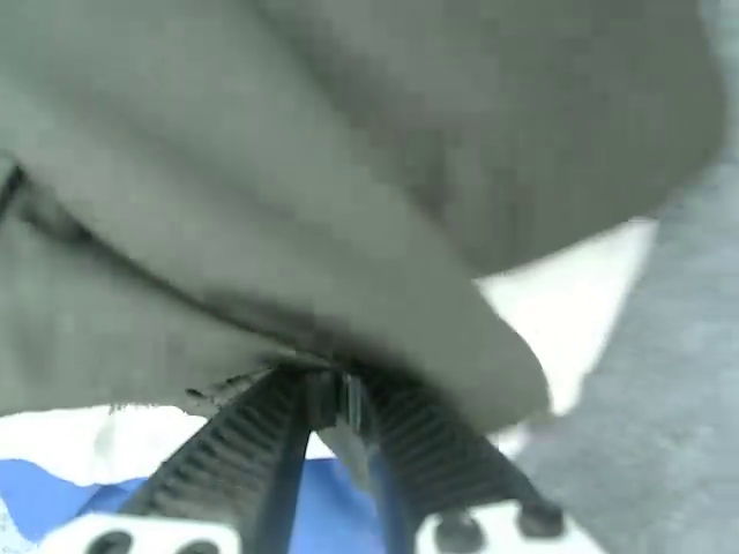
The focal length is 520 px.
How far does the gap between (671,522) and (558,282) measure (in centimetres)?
12.1

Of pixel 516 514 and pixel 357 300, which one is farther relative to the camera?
pixel 357 300

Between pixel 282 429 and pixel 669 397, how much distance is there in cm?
15.3

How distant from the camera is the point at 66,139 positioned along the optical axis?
11.6 cm

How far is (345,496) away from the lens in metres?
0.161

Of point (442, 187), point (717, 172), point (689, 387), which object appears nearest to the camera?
point (442, 187)

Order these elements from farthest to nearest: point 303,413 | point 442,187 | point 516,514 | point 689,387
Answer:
point 689,387 > point 442,187 > point 303,413 > point 516,514

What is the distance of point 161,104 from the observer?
0.390 feet

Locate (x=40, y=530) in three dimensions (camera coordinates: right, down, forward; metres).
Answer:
(-0.098, 0.075, 0.156)

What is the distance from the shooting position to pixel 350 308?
0.126m

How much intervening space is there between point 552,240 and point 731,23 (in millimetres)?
85

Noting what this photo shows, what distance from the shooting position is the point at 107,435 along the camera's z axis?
15.1cm

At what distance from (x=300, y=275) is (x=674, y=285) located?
0.131 meters

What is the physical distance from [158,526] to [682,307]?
0.575 ft

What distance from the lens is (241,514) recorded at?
0.080 metres

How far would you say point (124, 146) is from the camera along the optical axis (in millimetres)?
117

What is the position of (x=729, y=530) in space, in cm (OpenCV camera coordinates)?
(14.3, 9.9, 20.4)

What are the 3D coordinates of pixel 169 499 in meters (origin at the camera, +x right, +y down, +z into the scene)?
(-0.031, 0.035, 0.082)

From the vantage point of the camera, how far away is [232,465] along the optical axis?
0.090 metres

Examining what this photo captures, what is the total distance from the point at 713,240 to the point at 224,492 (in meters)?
0.170

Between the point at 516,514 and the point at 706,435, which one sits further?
the point at 706,435

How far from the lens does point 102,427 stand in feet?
0.492

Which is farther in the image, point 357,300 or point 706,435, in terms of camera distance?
point 706,435
